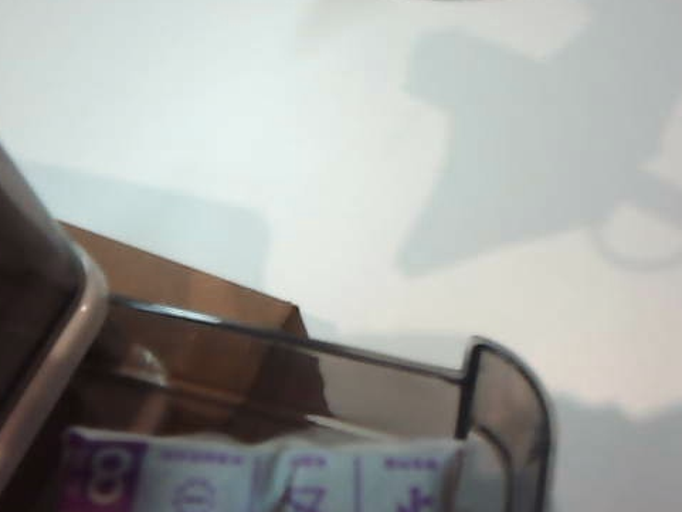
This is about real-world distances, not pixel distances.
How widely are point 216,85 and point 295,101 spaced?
0.054 m

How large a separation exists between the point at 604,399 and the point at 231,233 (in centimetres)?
18.6

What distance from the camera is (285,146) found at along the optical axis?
0.357 metres

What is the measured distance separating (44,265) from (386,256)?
19.6 cm

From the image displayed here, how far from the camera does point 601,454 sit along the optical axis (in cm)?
24.5

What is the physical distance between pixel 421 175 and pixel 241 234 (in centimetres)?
9.8

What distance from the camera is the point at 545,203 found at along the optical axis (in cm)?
31.6

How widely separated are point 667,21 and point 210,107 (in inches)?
10.85

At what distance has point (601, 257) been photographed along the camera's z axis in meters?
0.295

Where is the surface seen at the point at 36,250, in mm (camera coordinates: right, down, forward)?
(-60, -1, 126)

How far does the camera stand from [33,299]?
0.126 meters

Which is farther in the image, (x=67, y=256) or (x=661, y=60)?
(x=661, y=60)

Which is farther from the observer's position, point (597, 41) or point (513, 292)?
point (597, 41)

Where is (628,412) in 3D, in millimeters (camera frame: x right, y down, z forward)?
(112, 61, 253)

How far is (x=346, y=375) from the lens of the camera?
0.143 m

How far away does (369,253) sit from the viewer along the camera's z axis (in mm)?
310

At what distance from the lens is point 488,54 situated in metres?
0.386

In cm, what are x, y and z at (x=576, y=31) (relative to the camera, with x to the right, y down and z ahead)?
(14.1, -13.4, 38.9)

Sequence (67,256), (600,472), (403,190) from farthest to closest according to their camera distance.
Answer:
(403,190), (600,472), (67,256)

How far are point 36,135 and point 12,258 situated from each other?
300 millimetres

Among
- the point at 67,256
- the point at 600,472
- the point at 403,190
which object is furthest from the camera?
the point at 403,190

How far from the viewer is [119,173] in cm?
35.8

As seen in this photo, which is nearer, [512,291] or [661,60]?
[512,291]
